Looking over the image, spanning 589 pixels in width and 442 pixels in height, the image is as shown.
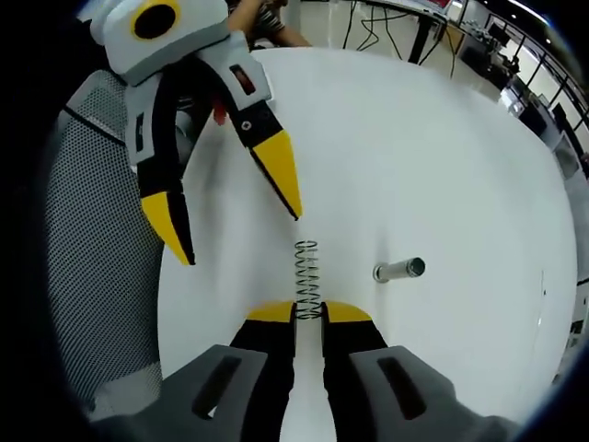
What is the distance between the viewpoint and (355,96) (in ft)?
0.733

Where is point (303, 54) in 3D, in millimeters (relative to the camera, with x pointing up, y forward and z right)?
(312, 276, 3)

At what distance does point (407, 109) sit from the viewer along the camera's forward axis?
216 millimetres

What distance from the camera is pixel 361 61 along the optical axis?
0.266 meters

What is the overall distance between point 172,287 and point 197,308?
0.113ft

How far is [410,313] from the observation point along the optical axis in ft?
0.441

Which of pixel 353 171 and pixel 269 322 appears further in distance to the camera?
pixel 353 171

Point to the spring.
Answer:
(306, 277)

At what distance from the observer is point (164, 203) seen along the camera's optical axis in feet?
0.296

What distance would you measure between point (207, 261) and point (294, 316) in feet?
0.341

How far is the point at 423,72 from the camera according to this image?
0.265 meters

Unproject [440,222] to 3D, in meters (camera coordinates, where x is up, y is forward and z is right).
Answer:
(-0.004, 0.160, 0.139)

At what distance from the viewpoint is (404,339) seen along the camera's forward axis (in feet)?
0.415

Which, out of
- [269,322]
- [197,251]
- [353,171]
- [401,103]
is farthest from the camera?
[401,103]

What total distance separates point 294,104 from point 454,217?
0.231 m

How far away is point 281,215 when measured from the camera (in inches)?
6.64

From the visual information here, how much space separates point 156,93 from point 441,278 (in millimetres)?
265

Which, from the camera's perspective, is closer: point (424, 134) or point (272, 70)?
point (424, 134)
